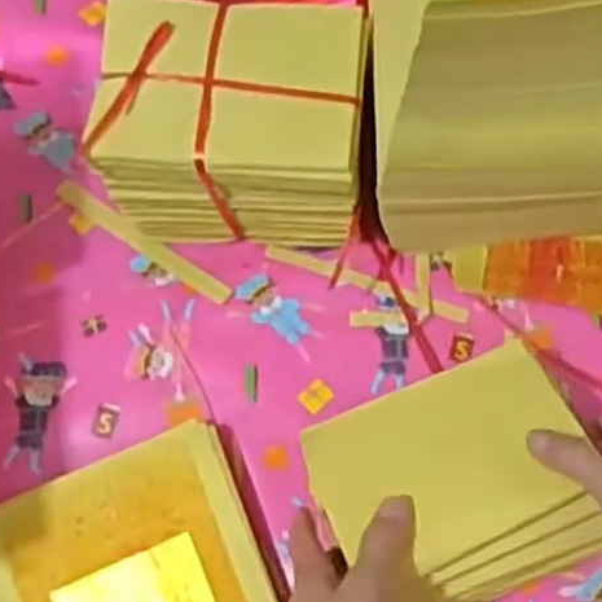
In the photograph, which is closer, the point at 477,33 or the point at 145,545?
the point at 477,33

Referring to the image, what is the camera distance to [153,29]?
0.623m

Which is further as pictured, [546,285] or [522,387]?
[546,285]

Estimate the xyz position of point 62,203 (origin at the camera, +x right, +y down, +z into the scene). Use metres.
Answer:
(-0.171, -0.073, 0.748)

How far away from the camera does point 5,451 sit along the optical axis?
0.700 m

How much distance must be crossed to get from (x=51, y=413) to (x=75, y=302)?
81mm

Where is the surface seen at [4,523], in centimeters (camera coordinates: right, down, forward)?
(-18.2, 13.9, 65.4)

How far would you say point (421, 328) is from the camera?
68.9 cm

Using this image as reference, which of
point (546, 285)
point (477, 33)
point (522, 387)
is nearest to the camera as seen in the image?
point (477, 33)

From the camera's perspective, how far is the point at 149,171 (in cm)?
63.2

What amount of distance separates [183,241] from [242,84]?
0.484ft

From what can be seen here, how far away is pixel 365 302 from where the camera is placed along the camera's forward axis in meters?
0.697

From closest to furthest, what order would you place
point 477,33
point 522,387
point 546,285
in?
point 477,33 < point 522,387 < point 546,285

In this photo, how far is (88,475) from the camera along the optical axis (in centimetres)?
65.5

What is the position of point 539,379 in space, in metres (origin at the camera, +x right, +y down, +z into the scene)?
(0.152, 0.050, 0.602)

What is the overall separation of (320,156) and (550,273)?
0.200 m

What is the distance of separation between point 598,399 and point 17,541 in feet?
1.270

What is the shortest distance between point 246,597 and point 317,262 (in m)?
0.235

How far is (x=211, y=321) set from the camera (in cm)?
70.8

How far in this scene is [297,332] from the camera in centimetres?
70.0

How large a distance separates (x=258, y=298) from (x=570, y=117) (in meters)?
0.276

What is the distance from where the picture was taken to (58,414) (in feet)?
2.285

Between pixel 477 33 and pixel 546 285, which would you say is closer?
pixel 477 33
